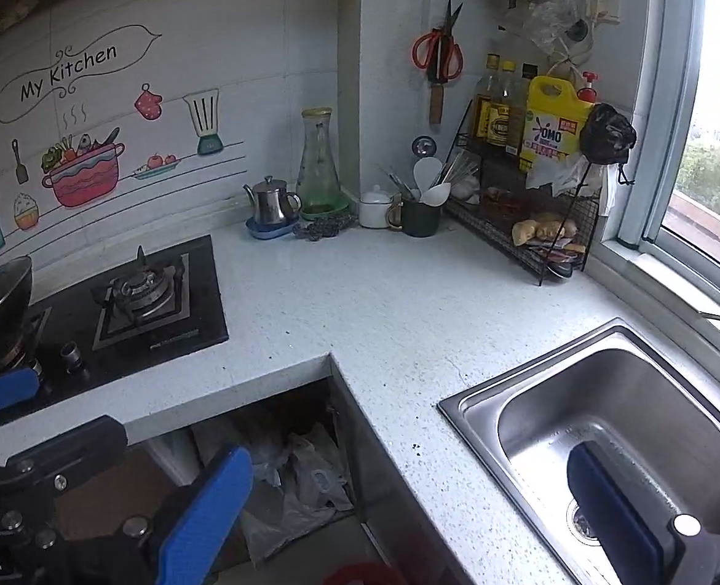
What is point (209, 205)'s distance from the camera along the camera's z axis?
90.0 cm

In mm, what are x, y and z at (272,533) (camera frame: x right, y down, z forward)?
(-267, 652, 865)

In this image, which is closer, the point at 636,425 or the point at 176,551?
the point at 176,551

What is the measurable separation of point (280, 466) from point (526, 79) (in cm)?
101.8

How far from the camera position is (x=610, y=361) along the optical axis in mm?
515

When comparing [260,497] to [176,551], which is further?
[260,497]

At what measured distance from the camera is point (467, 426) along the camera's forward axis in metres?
0.403

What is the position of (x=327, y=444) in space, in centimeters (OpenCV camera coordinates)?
(-8.6, 36.6, 85.9)

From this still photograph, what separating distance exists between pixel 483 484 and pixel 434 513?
0.064 metres

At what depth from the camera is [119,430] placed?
101mm

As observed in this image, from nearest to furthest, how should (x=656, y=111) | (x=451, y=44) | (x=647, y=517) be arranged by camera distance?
1. (x=647, y=517)
2. (x=656, y=111)
3. (x=451, y=44)

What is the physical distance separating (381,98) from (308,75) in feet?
0.687

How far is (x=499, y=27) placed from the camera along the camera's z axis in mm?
636

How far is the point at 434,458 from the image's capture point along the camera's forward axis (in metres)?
0.375

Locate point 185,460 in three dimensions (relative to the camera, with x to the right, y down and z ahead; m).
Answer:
(-0.381, 0.338, 0.677)

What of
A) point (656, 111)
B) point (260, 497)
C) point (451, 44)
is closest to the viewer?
point (656, 111)

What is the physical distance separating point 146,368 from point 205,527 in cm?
54.0

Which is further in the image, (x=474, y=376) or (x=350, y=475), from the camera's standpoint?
(x=350, y=475)

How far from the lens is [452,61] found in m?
0.727

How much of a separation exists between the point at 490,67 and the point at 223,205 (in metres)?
0.727

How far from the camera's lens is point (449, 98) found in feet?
2.578

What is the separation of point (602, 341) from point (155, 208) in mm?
1019

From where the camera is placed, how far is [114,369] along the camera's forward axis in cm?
51.7
